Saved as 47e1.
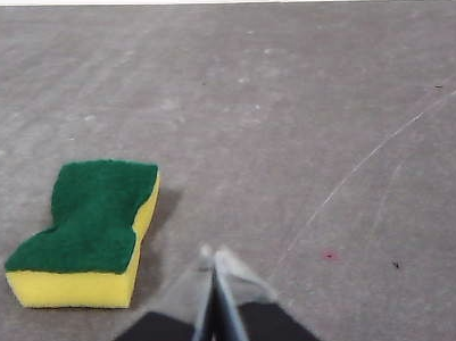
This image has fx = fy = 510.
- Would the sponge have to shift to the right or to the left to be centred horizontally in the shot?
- right
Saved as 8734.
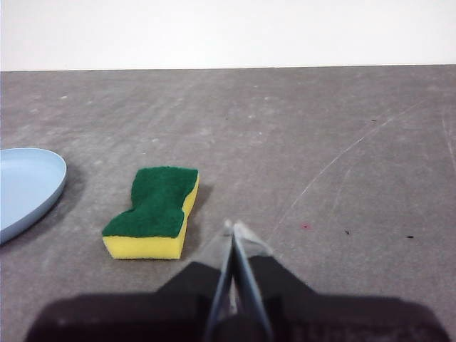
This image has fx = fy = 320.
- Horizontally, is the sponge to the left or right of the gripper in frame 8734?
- left
